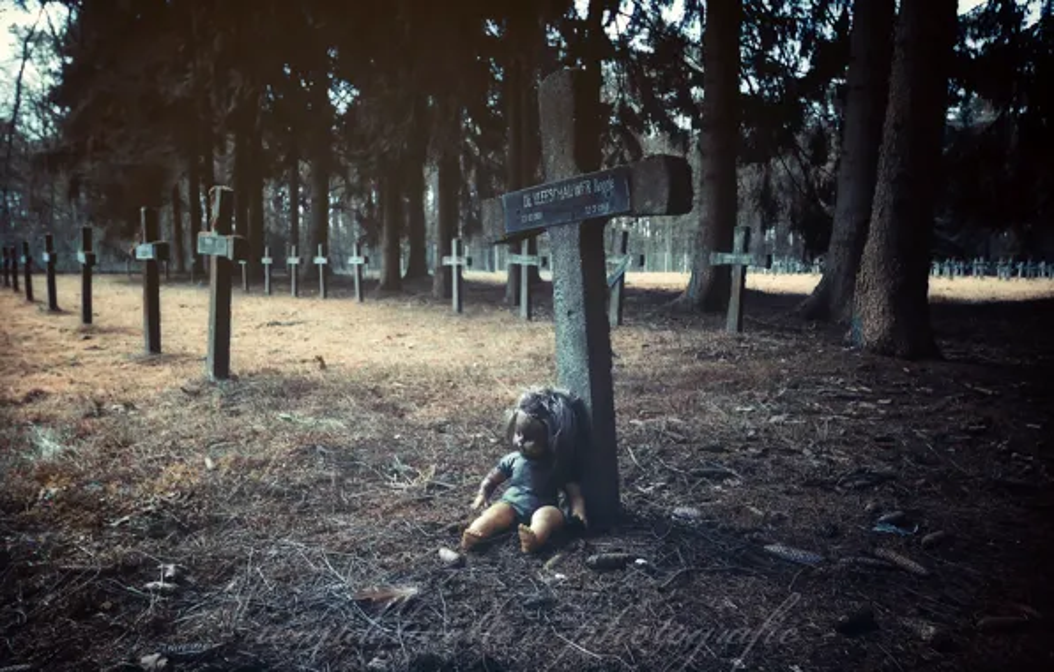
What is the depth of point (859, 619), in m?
2.195
